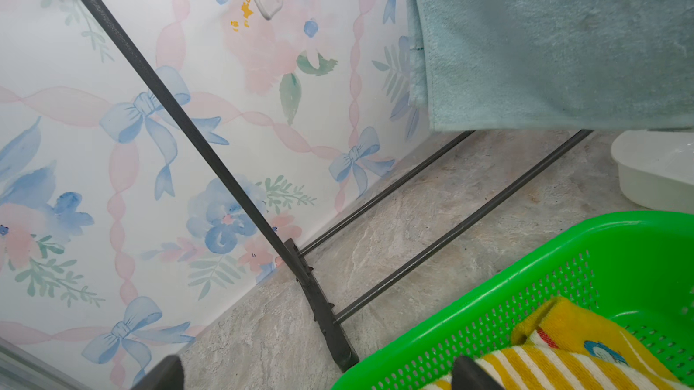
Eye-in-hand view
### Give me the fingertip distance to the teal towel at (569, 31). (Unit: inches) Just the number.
10.2

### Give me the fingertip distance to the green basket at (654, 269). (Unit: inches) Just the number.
13.3

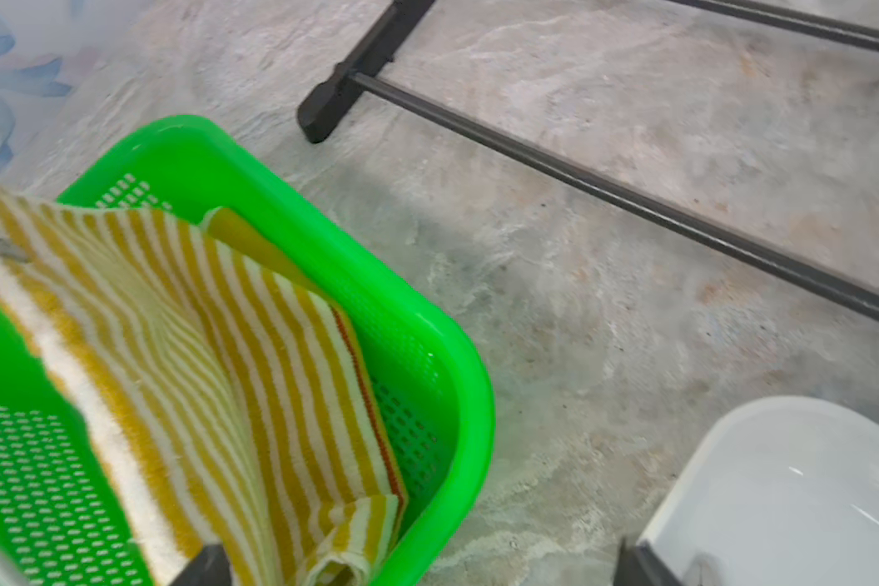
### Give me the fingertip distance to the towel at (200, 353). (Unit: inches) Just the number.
10.8

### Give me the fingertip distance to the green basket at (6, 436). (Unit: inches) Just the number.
16.5

